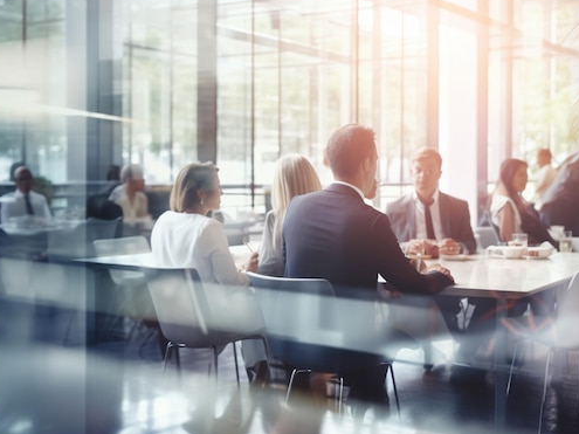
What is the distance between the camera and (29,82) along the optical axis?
6.01m

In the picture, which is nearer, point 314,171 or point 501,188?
point 314,171

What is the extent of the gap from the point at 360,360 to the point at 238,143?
7055 millimetres

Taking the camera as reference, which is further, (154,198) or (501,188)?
(154,198)

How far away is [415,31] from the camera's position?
28.0ft

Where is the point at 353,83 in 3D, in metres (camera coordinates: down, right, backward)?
(-1.37, 0.66, -8.49)

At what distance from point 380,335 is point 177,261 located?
3.67 ft

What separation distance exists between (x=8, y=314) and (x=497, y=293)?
1.87 meters

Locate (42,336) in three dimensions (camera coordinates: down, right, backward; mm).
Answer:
(687, -1419, -4776)

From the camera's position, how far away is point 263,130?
10152 millimetres

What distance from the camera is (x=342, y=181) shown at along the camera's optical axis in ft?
11.0

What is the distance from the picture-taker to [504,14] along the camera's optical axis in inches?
366

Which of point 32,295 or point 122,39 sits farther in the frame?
point 122,39

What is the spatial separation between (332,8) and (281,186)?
590 cm

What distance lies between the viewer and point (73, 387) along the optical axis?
10.6ft

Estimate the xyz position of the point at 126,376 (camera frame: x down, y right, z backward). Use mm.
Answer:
(1003, -1024, -5216)

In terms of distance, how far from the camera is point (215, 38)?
946 centimetres

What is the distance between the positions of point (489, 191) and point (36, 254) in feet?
17.5

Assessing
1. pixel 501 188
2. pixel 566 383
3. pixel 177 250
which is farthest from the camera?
pixel 501 188

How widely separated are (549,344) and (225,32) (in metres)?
6.48

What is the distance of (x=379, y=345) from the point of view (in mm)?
3392

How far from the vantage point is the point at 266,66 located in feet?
33.2

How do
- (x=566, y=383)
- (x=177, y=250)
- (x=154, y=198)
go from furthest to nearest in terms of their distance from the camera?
1. (x=154, y=198)
2. (x=566, y=383)
3. (x=177, y=250)
